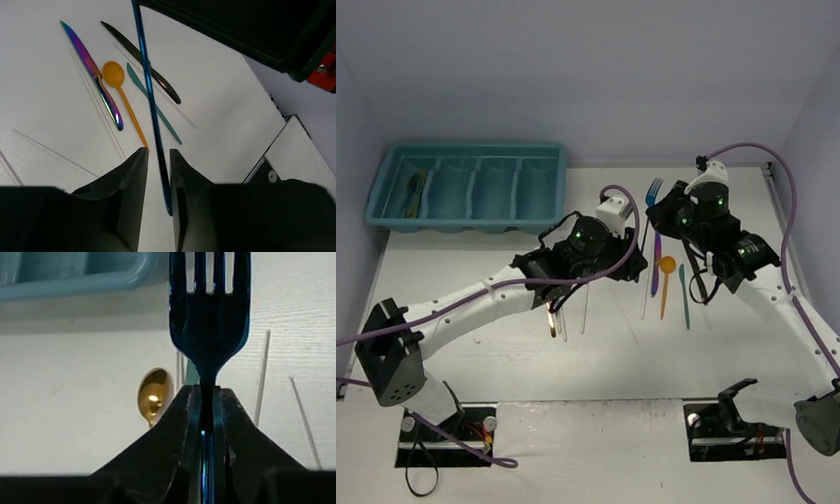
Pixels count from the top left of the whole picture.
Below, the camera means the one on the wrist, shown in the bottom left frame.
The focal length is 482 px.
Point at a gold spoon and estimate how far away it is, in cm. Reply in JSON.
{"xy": [151, 393], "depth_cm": 50.0}
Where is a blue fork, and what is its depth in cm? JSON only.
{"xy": [211, 308], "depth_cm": 14.0}
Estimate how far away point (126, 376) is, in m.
0.53
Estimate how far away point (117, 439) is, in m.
0.52
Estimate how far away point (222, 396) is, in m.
0.13
